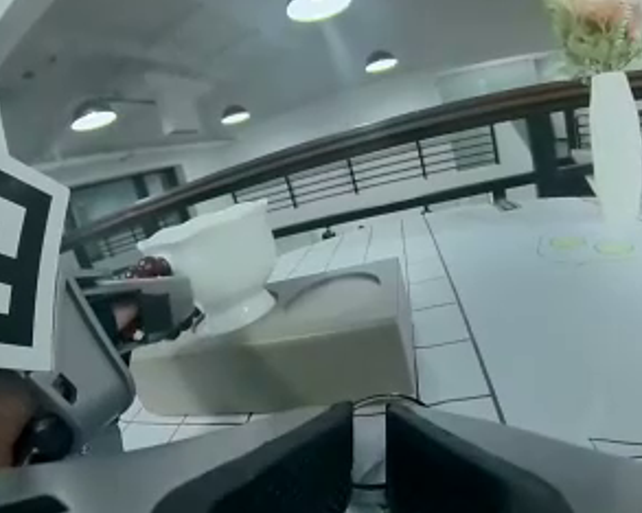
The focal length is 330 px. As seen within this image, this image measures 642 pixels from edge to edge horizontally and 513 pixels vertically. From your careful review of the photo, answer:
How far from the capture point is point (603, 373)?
16.4cm

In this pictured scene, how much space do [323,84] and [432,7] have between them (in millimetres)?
1985

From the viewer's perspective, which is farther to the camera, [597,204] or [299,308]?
[597,204]

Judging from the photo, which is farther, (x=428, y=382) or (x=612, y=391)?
(x=428, y=382)

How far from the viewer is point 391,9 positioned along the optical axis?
383.6cm

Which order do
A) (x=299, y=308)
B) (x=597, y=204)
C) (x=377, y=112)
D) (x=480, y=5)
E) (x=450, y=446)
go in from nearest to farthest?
(x=450, y=446), (x=299, y=308), (x=597, y=204), (x=480, y=5), (x=377, y=112)

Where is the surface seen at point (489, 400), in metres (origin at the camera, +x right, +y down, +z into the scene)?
(0.107, 0.095, 0.188)

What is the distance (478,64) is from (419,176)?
2.023 metres

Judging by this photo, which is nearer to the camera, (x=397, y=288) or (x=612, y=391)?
(x=612, y=391)

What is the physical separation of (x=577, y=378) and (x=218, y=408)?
0.876ft

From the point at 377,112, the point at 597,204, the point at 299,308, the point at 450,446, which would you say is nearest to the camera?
the point at 450,446

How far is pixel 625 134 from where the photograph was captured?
0.314m

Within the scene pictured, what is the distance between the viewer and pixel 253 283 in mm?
248

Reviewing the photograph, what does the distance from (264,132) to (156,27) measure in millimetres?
2593

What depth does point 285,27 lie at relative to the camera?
3.945 metres

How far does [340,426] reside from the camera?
95 millimetres

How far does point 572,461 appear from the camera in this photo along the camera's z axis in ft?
0.179

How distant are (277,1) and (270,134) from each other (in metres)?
2.414

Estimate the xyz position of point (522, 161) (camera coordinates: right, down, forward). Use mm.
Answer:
(2738, -1322, 3921)

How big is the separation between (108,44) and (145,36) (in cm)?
43.8

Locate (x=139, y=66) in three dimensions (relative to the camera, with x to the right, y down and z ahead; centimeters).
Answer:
(-244.0, -242.4, 380.0)

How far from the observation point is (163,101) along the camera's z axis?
4044 mm

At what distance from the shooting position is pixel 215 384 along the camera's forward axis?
0.803 ft
